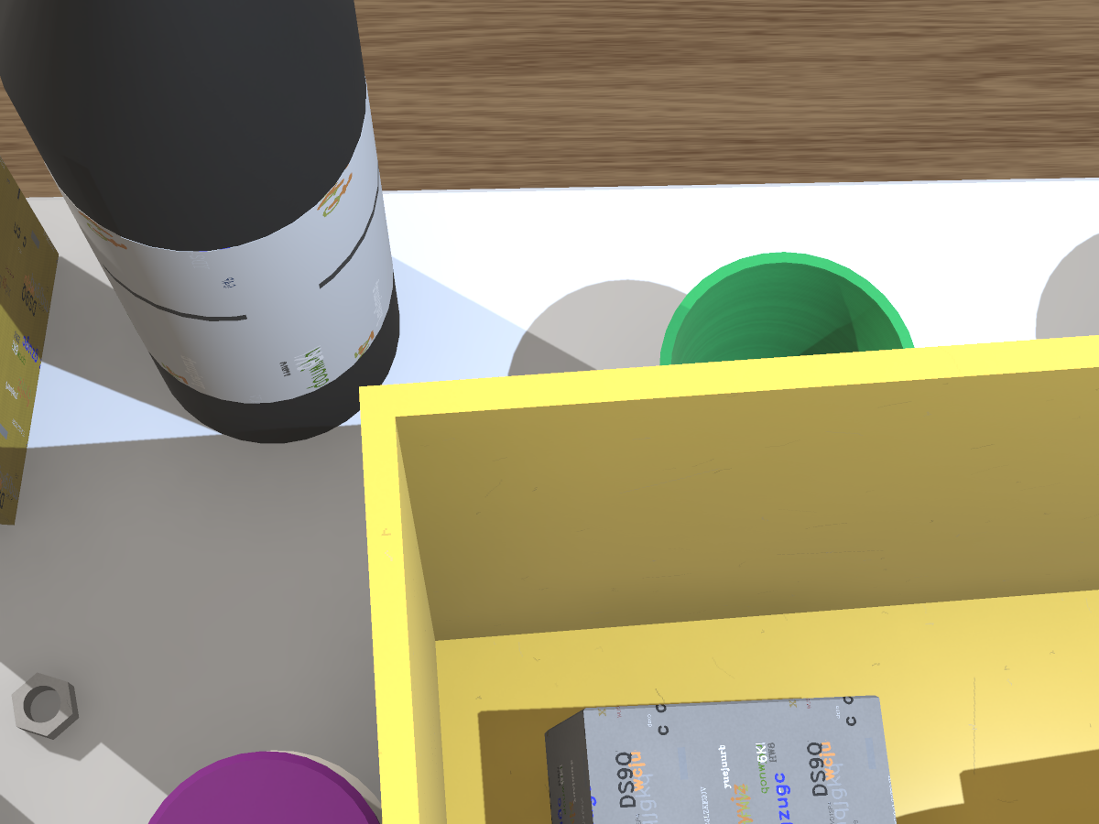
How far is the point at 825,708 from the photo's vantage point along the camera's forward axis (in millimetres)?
484

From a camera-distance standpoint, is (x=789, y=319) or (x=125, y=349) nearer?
(x=789, y=319)

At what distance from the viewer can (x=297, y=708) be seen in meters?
0.525

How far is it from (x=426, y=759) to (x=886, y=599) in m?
0.203

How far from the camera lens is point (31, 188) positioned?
5.091 ft

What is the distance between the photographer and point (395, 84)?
159.1cm

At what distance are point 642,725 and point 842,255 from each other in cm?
18.0

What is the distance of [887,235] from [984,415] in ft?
0.757

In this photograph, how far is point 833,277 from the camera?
0.483m

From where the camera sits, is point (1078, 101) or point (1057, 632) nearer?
point (1057, 632)

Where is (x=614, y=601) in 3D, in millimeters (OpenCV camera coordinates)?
(18, 52, 497)

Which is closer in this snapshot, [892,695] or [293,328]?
[293,328]

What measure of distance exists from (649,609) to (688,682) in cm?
3.1

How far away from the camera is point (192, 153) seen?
36.7 centimetres

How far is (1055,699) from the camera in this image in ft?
1.736

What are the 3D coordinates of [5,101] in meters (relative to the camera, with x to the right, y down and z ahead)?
(-0.471, -0.269, 1.576)

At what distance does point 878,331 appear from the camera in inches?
19.12
